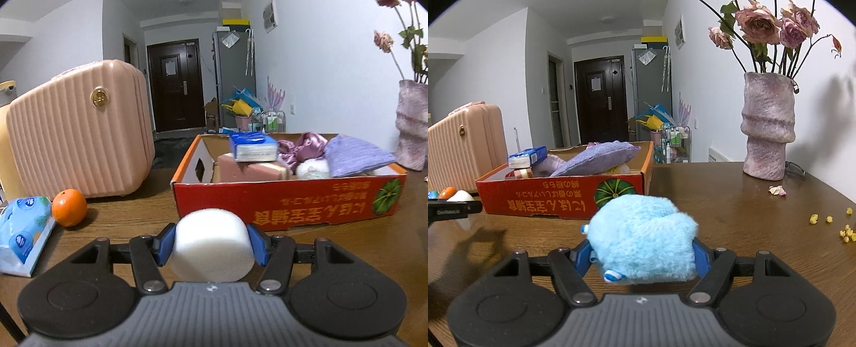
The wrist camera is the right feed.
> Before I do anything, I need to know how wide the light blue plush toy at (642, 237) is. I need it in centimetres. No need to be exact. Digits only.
7
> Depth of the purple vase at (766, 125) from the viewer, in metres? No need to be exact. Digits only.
0.34
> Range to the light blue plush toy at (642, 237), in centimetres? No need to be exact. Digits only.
12
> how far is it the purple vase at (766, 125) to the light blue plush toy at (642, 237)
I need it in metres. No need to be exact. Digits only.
0.38
